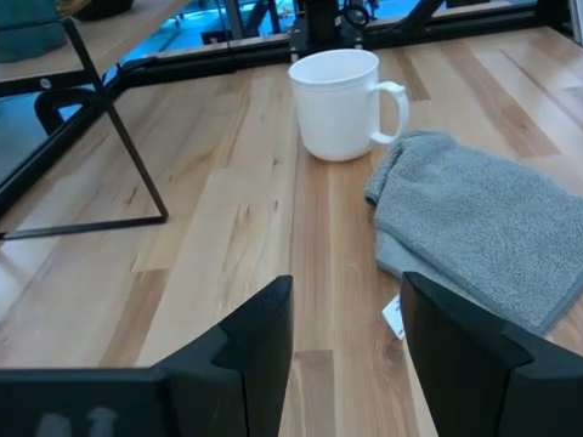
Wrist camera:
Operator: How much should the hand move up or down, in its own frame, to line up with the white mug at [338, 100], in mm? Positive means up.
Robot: 38
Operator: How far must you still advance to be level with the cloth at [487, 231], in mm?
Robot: 176
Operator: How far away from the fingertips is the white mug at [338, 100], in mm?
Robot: 280
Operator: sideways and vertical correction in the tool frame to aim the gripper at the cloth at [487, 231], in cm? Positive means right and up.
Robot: (12.2, -5.0)
